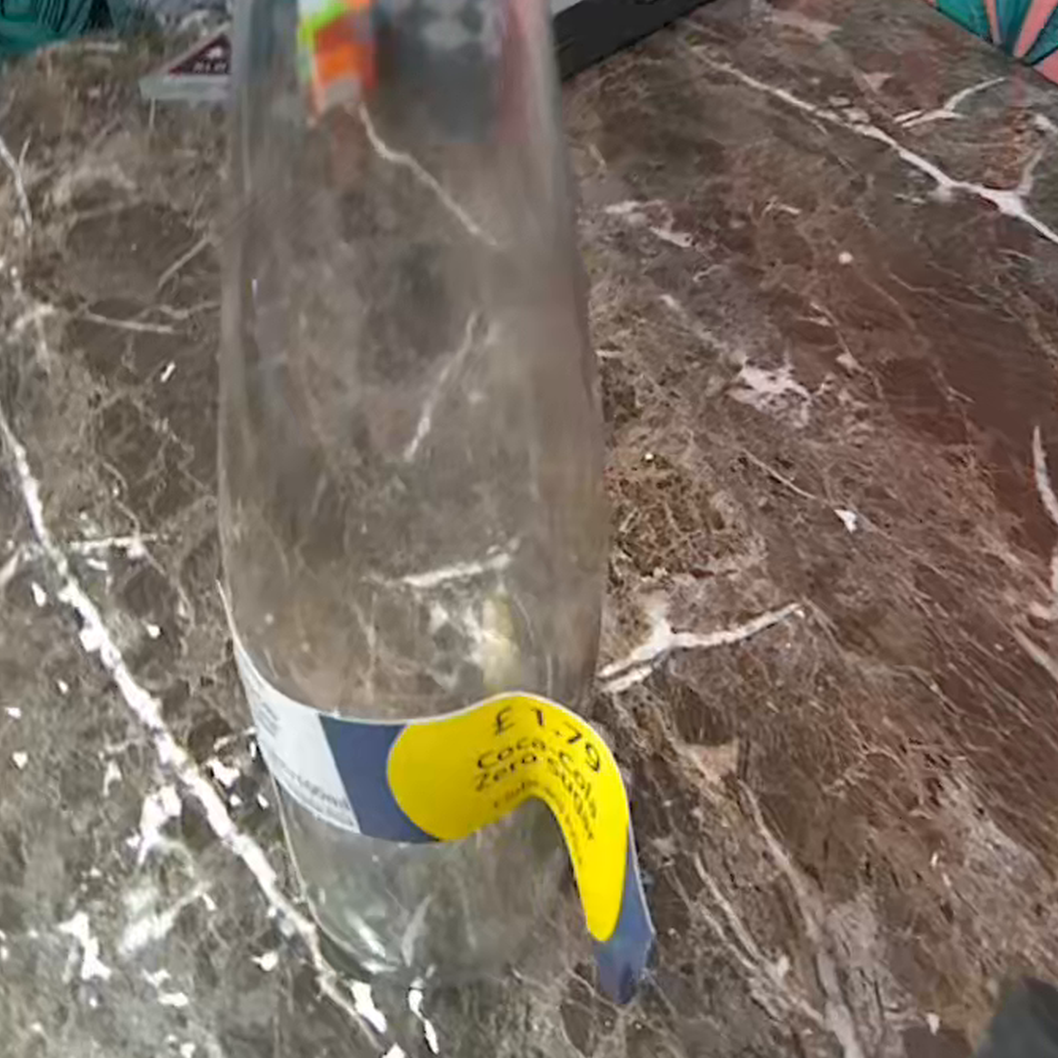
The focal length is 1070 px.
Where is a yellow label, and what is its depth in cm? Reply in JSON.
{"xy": [513, 748], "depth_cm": 17.9}
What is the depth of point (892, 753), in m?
0.310
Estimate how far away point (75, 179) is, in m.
0.522
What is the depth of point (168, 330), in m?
0.447
